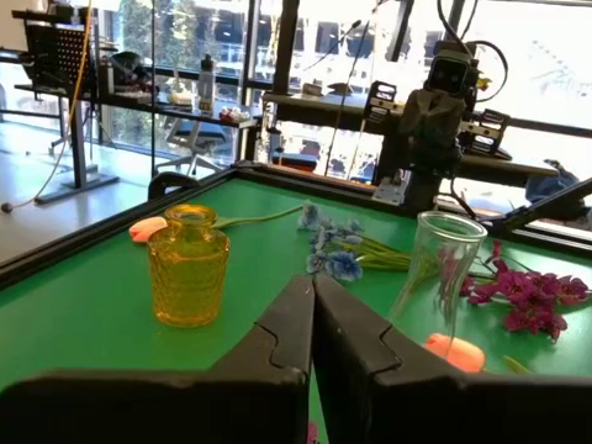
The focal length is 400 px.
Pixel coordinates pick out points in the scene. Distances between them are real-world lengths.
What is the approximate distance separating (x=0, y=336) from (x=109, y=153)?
3.898m

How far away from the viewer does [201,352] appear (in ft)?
1.099

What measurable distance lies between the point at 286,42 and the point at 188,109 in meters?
1.234

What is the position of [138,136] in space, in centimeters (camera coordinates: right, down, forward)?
(-154.5, -84.0, 383.1)

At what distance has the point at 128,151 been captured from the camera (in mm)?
3923

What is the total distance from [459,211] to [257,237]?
39.3 centimetres

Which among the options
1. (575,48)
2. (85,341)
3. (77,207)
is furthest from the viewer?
(575,48)

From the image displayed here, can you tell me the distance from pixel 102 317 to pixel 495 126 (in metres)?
0.537

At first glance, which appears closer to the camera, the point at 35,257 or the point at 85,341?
the point at 85,341

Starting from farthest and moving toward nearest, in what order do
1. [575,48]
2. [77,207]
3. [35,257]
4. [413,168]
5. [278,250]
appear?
[575,48], [77,207], [413,168], [278,250], [35,257]

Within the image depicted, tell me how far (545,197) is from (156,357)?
652 mm

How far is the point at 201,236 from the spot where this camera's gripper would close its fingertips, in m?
0.253

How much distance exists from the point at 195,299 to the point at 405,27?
35.56 inches

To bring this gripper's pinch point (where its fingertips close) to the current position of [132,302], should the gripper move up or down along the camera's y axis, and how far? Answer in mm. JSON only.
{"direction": "down", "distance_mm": 59}

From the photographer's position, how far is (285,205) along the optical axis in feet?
2.311

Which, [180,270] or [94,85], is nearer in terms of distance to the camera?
[180,270]

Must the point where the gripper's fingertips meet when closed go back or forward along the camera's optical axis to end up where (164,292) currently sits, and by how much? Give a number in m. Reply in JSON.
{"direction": "forward", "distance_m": 0.237}

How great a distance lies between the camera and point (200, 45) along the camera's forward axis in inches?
138.96

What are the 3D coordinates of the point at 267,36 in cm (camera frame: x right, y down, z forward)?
(-25.4, -158.9, 341.2)

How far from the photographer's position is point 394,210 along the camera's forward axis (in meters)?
0.742

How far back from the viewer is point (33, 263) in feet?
1.302

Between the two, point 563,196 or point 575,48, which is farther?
point 575,48

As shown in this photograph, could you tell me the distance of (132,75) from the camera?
2549 mm

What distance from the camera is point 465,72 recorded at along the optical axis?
1.736 ft

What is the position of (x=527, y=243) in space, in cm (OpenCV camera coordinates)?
(39.1, 3.7, 69.5)

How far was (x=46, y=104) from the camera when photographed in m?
3.620

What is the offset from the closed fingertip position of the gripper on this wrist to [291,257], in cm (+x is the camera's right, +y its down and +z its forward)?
(-1.1, 2.6, 41.4)
